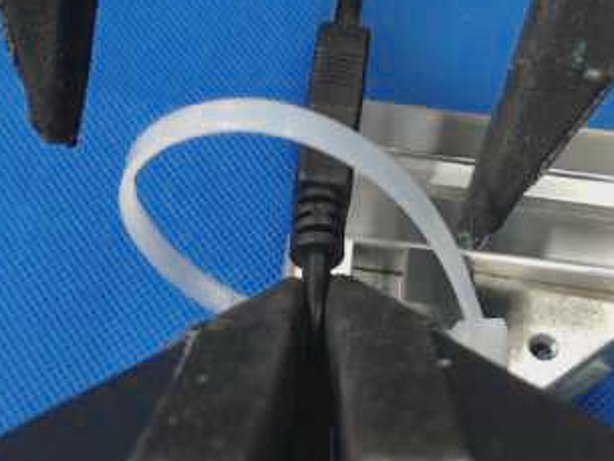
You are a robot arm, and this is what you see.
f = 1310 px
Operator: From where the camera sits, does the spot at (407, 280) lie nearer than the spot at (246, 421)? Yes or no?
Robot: no
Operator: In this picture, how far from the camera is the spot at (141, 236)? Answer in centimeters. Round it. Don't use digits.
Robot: sixteen centimetres
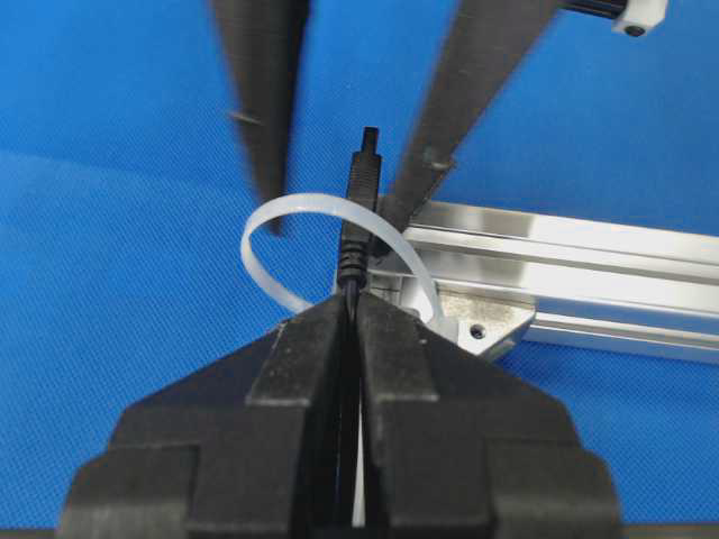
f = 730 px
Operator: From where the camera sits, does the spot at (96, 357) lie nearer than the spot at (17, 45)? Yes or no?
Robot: yes
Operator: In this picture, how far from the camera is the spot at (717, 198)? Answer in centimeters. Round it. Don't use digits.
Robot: twenty-three centimetres
